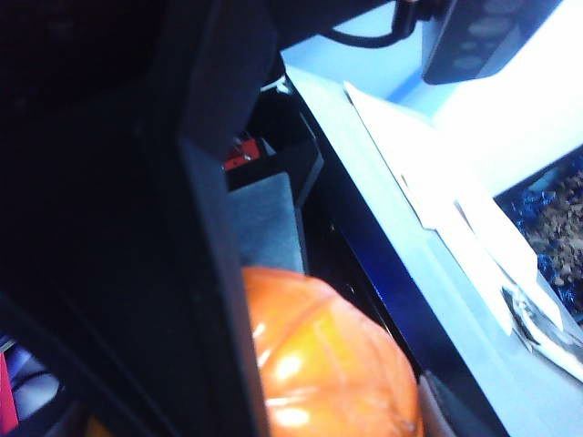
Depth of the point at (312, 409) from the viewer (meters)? 0.071
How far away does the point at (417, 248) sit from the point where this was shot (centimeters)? 26.6
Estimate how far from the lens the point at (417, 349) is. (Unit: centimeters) 24.5
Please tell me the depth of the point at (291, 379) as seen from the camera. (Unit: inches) 2.8
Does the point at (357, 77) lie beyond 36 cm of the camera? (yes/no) Yes
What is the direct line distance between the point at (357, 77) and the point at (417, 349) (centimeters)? 57.6
